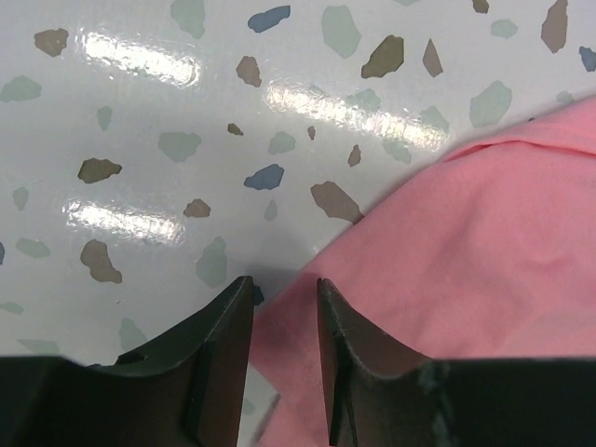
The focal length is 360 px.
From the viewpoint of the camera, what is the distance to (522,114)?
153 mm

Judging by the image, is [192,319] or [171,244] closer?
[192,319]

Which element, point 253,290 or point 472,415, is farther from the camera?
point 253,290

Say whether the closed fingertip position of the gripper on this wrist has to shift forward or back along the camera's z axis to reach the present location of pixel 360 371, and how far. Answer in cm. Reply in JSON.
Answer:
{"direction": "back", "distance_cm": 8.5}

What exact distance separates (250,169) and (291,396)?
0.344 feet

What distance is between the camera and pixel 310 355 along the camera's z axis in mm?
162

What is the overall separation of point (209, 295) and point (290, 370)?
0.05 meters

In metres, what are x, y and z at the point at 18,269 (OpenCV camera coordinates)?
(-0.109, 0.016, 0.137)

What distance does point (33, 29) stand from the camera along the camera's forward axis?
0.396ft

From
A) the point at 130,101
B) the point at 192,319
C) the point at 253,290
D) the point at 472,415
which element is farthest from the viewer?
the point at 253,290

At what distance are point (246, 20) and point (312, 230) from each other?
0.270 feet

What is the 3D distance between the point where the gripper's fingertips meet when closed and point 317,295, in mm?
16

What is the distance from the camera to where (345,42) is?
0.14 metres

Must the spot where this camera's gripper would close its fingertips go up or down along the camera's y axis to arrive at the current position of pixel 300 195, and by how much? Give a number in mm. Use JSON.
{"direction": "up", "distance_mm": 37}

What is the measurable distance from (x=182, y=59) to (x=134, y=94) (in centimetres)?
2.2

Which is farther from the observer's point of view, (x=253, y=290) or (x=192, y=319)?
(x=253, y=290)

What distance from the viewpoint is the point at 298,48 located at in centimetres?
13.4

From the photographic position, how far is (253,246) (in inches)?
5.87

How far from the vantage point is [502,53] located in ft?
0.48

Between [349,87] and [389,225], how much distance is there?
2.27 inches

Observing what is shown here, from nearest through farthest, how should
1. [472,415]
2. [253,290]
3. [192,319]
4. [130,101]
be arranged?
[472,415] < [192,319] < [130,101] < [253,290]

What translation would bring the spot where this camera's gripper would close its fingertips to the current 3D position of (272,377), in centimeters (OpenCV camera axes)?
(-0.6, 4.3, 1.4)

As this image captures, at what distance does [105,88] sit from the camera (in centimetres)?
12.8

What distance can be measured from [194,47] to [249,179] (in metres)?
0.05

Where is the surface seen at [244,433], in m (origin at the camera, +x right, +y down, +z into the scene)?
(-0.028, 0.097, 0.168)

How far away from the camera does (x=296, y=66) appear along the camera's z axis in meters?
0.14

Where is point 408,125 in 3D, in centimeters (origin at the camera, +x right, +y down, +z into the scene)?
(4.2, -4.1, 14.7)
